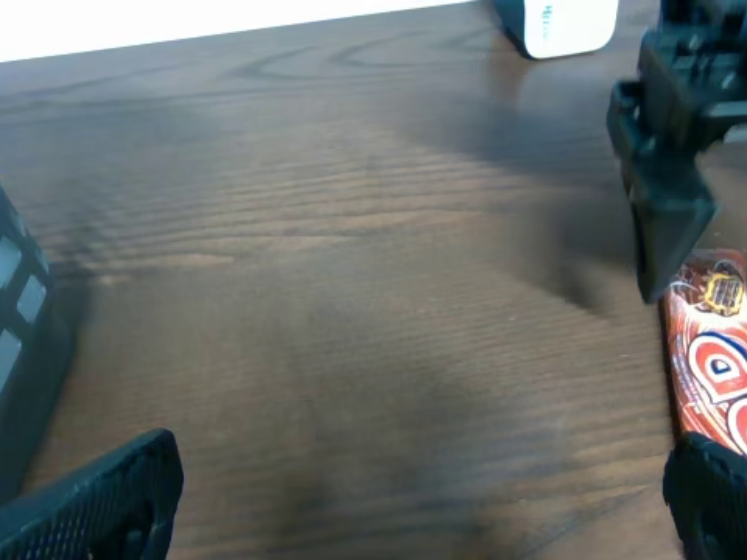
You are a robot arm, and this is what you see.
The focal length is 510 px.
1. Along the approach direction, how far is the orange-red snack wrapper past the fingertips, in centimetres?
9.9
